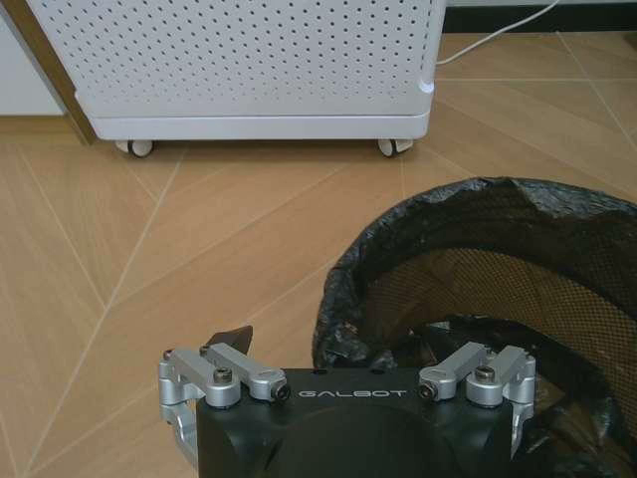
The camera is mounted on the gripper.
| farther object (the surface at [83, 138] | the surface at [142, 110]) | surface at [83, 138] |
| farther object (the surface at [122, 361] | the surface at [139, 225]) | surface at [139, 225] |
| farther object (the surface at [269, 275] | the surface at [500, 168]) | surface at [500, 168] |
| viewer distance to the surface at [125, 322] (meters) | 0.495 |
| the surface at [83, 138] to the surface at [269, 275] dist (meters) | 0.483 |
